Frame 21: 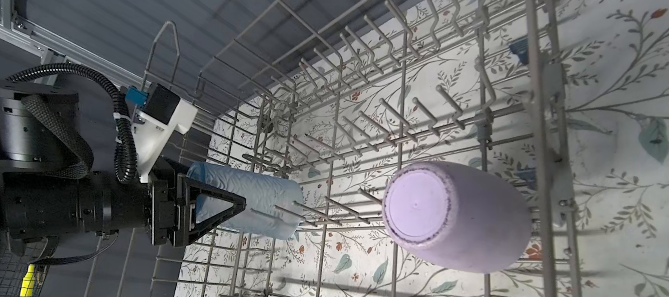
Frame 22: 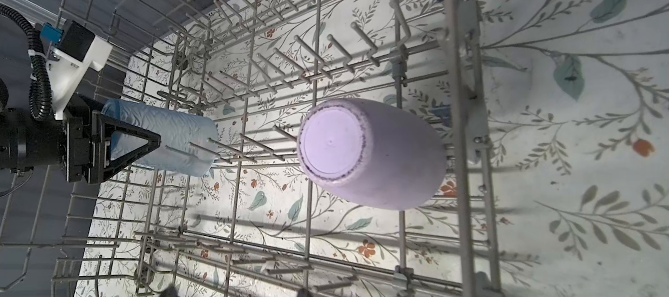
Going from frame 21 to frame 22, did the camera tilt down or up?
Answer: Down.
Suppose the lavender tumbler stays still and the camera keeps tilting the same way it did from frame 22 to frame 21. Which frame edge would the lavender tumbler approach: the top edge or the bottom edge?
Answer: The bottom edge.
